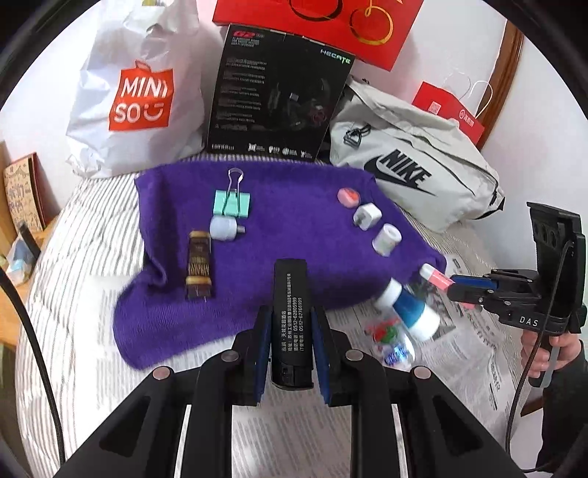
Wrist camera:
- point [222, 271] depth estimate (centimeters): 20.5
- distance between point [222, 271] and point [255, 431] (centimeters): 14.2
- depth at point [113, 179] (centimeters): 25.1
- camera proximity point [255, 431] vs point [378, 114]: point [255, 431]
